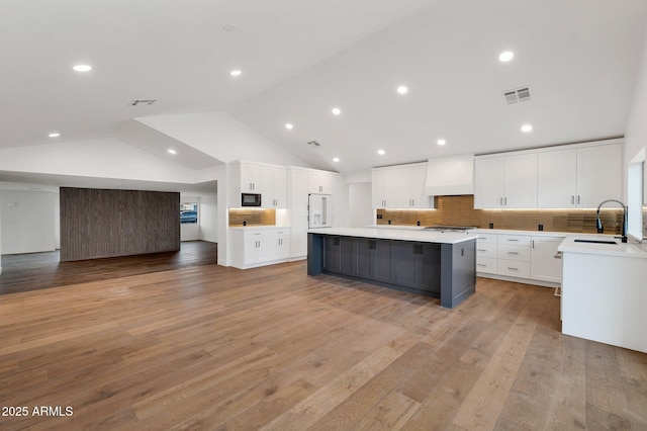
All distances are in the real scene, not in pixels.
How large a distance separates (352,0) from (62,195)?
9.27m

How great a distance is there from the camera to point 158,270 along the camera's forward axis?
21.6ft

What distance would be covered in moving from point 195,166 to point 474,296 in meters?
6.87

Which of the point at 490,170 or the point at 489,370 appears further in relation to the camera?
the point at 490,170

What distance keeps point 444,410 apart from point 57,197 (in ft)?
41.1

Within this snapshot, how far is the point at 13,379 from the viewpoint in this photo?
2332mm

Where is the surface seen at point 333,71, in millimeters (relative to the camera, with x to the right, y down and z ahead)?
(146, -2188, 4594)

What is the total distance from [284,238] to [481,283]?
173 inches

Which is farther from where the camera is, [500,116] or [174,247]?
[174,247]

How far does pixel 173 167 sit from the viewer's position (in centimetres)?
776

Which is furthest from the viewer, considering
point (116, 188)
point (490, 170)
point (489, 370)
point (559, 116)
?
point (116, 188)

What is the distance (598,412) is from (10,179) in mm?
10556

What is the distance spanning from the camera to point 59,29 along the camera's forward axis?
2.08 metres

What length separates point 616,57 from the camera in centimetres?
331

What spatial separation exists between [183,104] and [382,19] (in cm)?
343

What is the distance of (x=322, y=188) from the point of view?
843 cm

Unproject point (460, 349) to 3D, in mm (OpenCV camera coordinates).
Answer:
(1260, 1232, 2781)

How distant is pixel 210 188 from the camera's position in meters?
9.92

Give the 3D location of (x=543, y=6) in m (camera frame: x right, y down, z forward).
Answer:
(2.12, -2.01, 2.91)

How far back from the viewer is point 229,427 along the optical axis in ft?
5.89

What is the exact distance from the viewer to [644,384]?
2225 millimetres

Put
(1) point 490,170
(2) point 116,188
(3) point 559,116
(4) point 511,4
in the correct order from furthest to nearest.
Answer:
(2) point 116,188 > (1) point 490,170 > (3) point 559,116 > (4) point 511,4

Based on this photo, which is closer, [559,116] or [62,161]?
[559,116]
